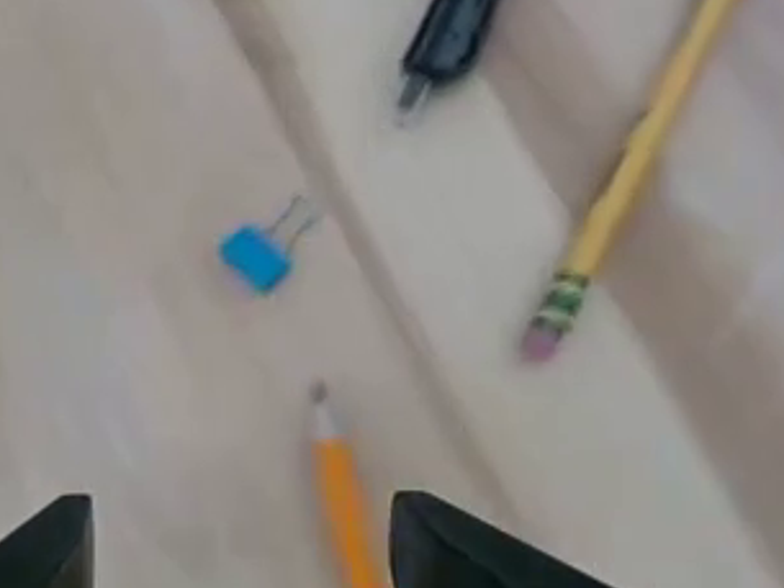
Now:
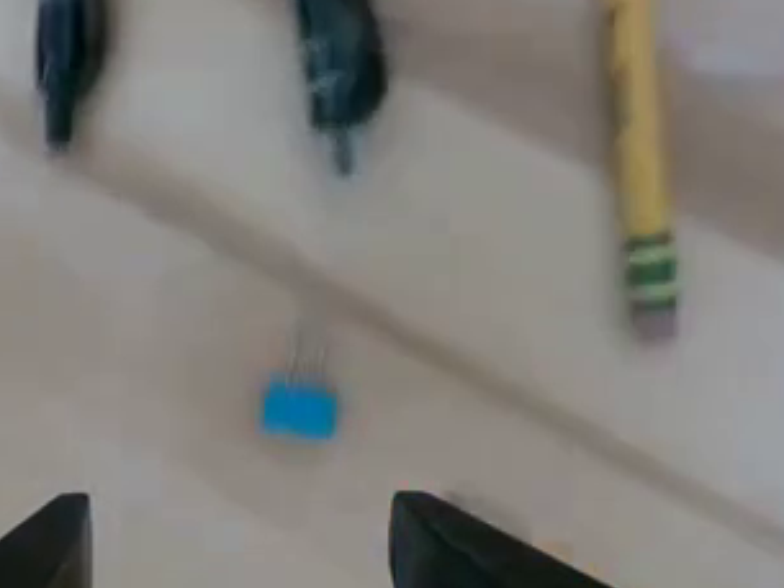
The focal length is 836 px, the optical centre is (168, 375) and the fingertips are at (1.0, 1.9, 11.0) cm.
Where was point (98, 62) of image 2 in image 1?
out of view
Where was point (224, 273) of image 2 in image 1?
[269, 131]
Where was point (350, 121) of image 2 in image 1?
[433, 79]
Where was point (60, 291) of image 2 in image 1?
[141, 72]
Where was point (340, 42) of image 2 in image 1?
[459, 16]
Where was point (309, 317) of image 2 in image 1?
[307, 197]
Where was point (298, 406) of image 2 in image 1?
[257, 260]
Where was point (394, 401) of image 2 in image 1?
[326, 291]
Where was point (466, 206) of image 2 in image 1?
[467, 186]
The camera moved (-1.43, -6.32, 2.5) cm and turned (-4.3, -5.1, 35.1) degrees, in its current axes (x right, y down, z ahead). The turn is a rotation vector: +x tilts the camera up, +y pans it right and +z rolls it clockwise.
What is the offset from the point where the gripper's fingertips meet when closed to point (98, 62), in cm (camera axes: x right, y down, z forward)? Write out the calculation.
Same point in image 1: out of view, so can't triangulate
Depth ≈ 17.5 cm
Right of the camera = (x − centre x) × depth ÷ focal length = (98 − 168) × 17.5 ÷ 836 = -1.5 cm
Down from the camera = (y − centre y) × depth ÷ focal length = (62 − 375) × 17.5 ÷ 836 = -6.6 cm
From the fingertips = (right, down, depth) − fingertips = (-1.5, -6.6, 17.5) − (1.0, 1.9, 11.0) = (-2.5, -8.5, 6.5) cm
Between the fingers? no
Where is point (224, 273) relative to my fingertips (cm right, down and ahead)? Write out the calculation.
Same point in image 1: (269, 131)
Lens distortion: small
Without the rotation = (269, 131) rotated by (4.3, 5.1, -35.1) degrees = (160, 26)
Parallax in y = 26 − 273 = -247 px
Pixels from centre = 26 − 375 = -349 px
Depth = (focal length × move down − pixels from centre × move ahead) ÷ parallax = (836 × (-6.32) − (-349) × 2.5) ÷ (-247) = (-5283.52 − (-872.5)) ÷ (-247) = -4411.02 ÷ (-247) = 17.9 cm
Right of the camera = (x − centre x) × depth ÷ focal length = (224 − 168) × 17.9 ÷ 836 = 1.2 cm
Down from the camera = (y − centre y) × depth ÷ focal length = (273 − 375) × 17.9 ÷ 836 = -2.2 cm
From the fingertips = (right, down, depth) − fingertips = (1.2, -2.2, 17.9) − (1.0, 1.9, 11.0) = (0.2, -4.1, 6.9) cm
Between the fingers? no
